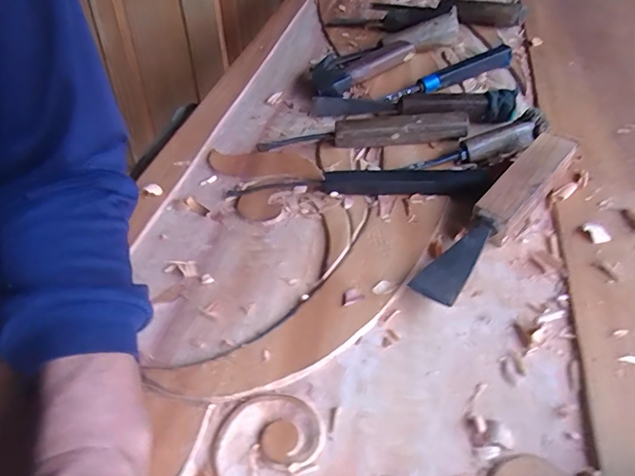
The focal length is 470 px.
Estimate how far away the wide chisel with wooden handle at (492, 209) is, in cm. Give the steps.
Endpoints: (565, 138), (428, 298)
Physical size ≈ 17.7 cm
Size in pixels = √((565 - 428)² + (298 - 138)²) = 211 px
Depth = focal length · physical size / size in pixels = 470 · 17.7 / 211 = 39.4 cm
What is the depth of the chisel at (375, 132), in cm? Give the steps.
Endpoints: (258, 144), (468, 129)
Physical size ≈ 21.9 cm
Size in pixels = √((468 - 258)² + (144 - 129)²) = 211 px
Depth = focal length · physical size / size in pixels = 470 · 21.9 / 211 = 48.8 cm
